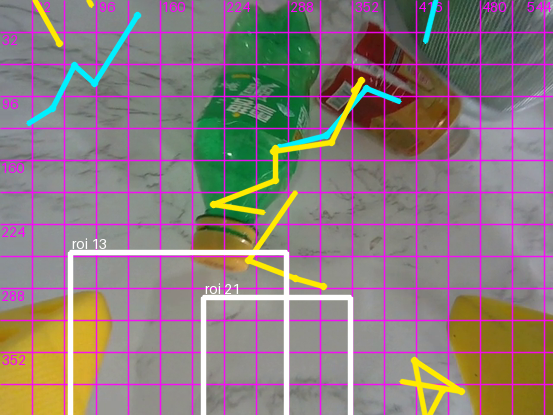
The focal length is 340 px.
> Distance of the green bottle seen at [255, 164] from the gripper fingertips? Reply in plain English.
0.089 meters in a straight line.
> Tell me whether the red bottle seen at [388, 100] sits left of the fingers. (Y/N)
N.
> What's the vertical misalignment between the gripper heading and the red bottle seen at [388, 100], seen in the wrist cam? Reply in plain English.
Jog 0.022 meters up.
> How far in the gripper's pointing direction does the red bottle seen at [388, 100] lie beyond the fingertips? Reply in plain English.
Approximately 0.170 meters.
